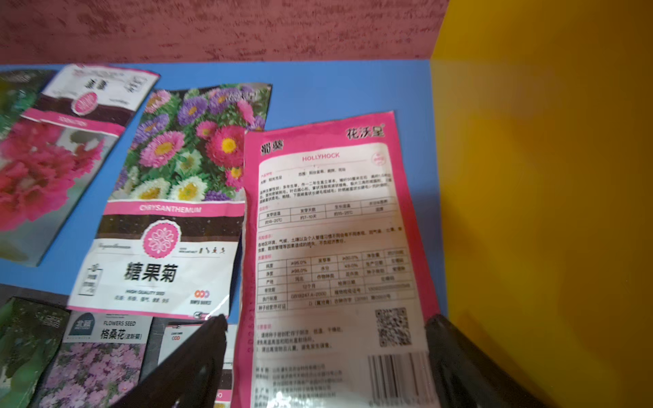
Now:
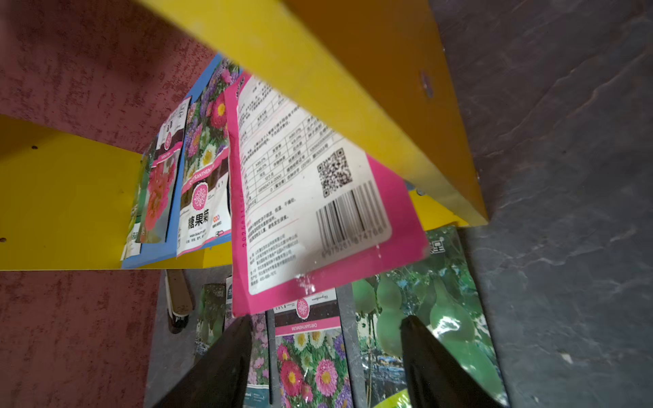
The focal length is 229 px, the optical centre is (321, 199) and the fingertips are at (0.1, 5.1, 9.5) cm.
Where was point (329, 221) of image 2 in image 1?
[383, 373]
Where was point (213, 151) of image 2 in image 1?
[200, 189]
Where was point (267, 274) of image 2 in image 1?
[289, 402]
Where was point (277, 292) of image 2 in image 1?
out of view
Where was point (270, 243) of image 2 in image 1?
[302, 368]
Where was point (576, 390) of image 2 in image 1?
out of view
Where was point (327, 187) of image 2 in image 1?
[385, 337]
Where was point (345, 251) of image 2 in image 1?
[395, 406]
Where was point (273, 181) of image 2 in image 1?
[314, 295]
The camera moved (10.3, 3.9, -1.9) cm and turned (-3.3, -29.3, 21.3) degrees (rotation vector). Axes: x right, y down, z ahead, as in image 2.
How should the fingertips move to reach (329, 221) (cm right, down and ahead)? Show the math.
Match in image 1: (383, 373)
Lens distortion: small
Without the rotation = (383, 373) rotated by (3.3, 29.3, -21.3) degrees = (630, 351)
Disparity in x = 630 - 329 = 301 px
Pixels from centre = 630 - 321 = 309 px
Depth = (focal length · move right - pixels from centre · move ahead) / disparity = (229 · 10.3 - 309 · (-1.9)) / 301 = (2358.7 - (-587.1)) / 301 = 2945.8 / 301 = 9.8 cm
Right of the camera = (x - centre x) · depth / focal length = (329 - 321) · 9.8 / 229 = 0.3 cm
Down from the camera = (y - centre y) · depth / focal length = (221 - 199) · 9.8 / 229 = 0.9 cm
Offset = (right, down, depth) - fingertips = (0.3, 0.9, 9.8) - (0.1, 5.1, 9.5) = (0.2, -4.2, 0.3) cm
Between the fingers? no
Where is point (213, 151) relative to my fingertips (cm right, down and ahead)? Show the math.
Match in image 1: (200, 189)
Lens distortion: small
Without the rotation = (200, 189) rotated by (3.3, 29.3, -21.3) degrees = (326, 197)
Disparity in x = 326 - 213 = 113 px
Pixels from centre = 326 - 321 = 5 px
Depth = (focal length · move right - pixels from centre · move ahead) / disparity = (229 · 10.3 - 5 · (-1.9)) / 113 = (2358.7 - (-9.5)) / 113 = 2368.2 / 113 = 21.0 cm
Right of the camera ≈ -10.0 cm
Down from the camera ≈ -4.1 cm
Offset = (right, down, depth) - fingertips = (-10.0, -4.1, 21.0) - (0.1, 5.1, 9.5) = (-10.1, -9.2, 11.5) cm
Between the fingers? no
